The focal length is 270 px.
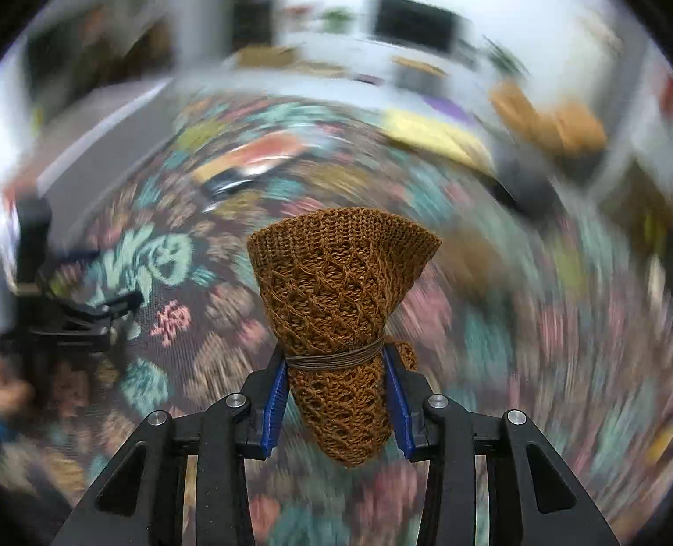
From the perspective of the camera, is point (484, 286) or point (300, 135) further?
point (300, 135)

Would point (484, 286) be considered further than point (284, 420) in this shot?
Yes

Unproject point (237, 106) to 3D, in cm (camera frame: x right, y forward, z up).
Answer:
(-19.6, 44.3, 33.5)

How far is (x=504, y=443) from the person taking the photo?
55 millimetres

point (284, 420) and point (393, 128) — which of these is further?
point (393, 128)

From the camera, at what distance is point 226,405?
2.80 inches

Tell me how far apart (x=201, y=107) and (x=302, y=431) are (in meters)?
0.600

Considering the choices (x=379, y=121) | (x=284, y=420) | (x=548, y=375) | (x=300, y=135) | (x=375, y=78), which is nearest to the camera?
(x=284, y=420)

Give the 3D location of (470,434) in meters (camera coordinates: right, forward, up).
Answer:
(0.037, 0.057, -0.044)

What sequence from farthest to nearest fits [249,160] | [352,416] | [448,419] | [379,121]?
1. [379,121]
2. [249,160]
3. [352,416]
4. [448,419]

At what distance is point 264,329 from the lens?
0.697ft

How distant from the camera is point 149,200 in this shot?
0.929ft

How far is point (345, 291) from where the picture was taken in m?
0.098

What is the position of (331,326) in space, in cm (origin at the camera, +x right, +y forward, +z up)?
(-0.2, 9.8, -2.0)

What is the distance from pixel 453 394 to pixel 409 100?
7.563 feet

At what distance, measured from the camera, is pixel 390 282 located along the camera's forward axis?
109mm

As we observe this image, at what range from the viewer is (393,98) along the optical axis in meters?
1.836

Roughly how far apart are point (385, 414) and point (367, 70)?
2914mm

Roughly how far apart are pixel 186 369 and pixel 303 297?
15.6 cm

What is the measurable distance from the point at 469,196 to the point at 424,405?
1.124 feet

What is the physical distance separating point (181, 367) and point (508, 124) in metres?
2.087

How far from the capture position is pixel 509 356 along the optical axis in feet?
0.705

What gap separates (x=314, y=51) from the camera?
2111 millimetres
